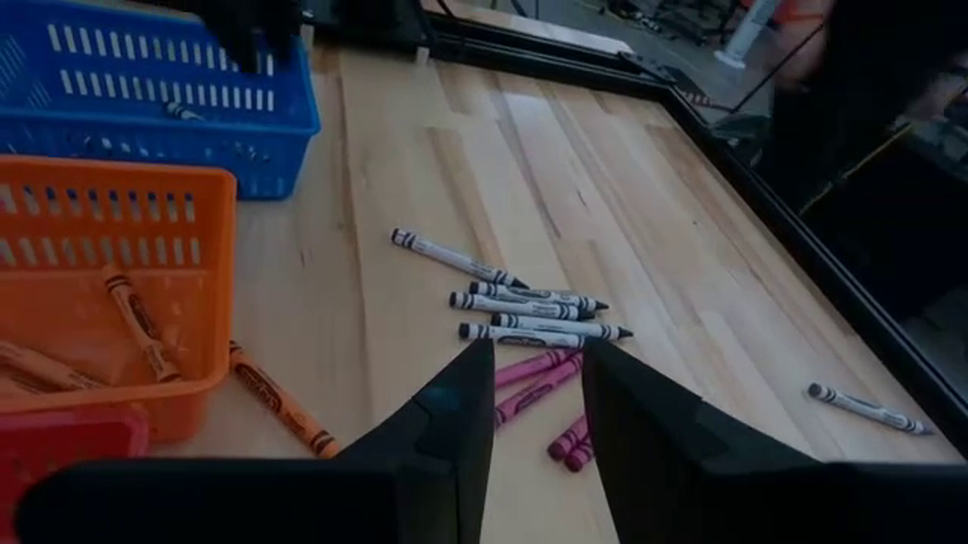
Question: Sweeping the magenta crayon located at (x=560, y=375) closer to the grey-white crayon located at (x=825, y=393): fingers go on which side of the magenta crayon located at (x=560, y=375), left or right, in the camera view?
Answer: left

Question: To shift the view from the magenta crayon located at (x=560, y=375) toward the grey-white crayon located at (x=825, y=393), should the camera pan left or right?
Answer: right

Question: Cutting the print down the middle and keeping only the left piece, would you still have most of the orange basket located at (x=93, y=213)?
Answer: yes

